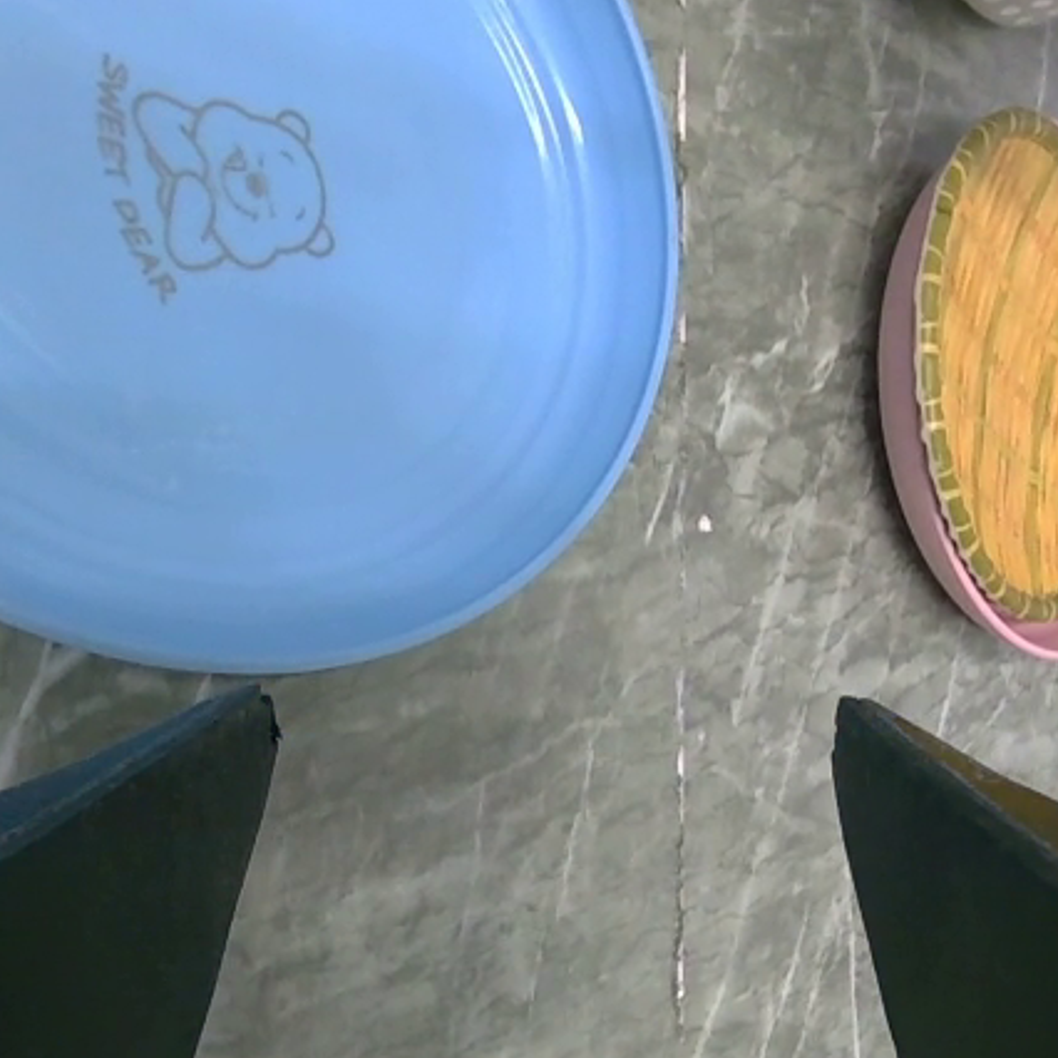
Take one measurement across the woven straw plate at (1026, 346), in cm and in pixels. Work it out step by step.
True span ≈ 17.5 cm
Edge pixels: (1030, 113), (1030, 619)
Span in the image = 619 - 113 = 506 px
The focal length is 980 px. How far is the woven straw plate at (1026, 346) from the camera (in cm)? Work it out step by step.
Distance = focal length · true span / span in the image = 980 · 17.5 / 506 = 33.9 cm
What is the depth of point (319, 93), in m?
0.206
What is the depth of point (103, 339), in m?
0.180
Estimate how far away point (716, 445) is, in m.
0.286
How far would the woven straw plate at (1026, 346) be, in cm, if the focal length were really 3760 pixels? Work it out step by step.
Distance = focal length · true span / span in the image = 3760 · 17.5 / 506 = 130.0 cm
